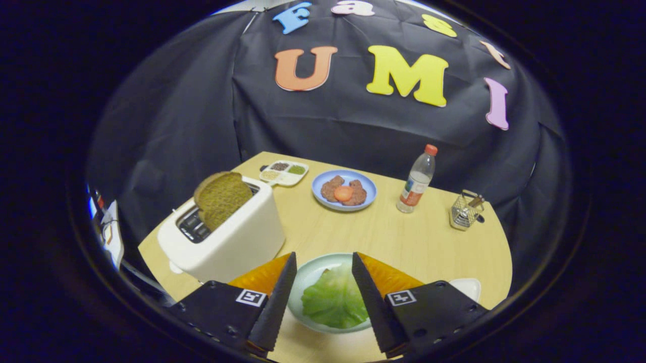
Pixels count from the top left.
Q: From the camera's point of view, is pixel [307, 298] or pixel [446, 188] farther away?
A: Pixel [446, 188].
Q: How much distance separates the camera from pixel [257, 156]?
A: It's 730 mm away.
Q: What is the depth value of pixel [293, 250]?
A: Its depth is about 322 mm.
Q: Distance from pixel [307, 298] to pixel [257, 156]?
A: Straight line: 718 mm.
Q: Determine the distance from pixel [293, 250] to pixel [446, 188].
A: That's roughly 794 mm.
